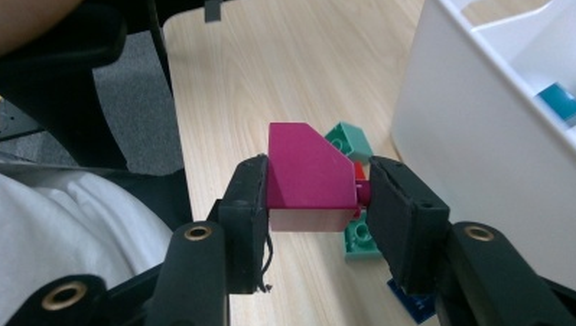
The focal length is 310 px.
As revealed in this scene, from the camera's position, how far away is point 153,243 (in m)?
0.29

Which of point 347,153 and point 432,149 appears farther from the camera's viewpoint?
point 347,153

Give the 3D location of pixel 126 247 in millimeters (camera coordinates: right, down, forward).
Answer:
(-141, 74, 275)

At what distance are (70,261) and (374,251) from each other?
8.95 inches

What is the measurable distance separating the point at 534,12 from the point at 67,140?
1.680 feet

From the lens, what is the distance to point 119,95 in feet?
3.93

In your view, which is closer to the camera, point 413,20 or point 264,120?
point 264,120

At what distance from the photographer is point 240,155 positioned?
0.29m

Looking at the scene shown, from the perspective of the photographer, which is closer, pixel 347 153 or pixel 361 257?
pixel 361 257

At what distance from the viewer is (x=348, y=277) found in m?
0.23

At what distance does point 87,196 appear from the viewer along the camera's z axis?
29.8 cm

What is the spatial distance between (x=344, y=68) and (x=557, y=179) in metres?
0.25

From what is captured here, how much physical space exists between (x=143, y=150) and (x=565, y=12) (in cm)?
108.8

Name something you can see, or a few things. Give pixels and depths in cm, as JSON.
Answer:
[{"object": "magenta block", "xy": [306, 176], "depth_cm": 10.1}]

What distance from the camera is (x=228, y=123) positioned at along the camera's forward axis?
0.31 metres

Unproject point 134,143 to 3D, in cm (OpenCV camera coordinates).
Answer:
(-52.6, -6.8, 108.1)

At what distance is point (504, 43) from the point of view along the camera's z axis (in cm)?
24.7

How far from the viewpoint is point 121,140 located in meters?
1.09
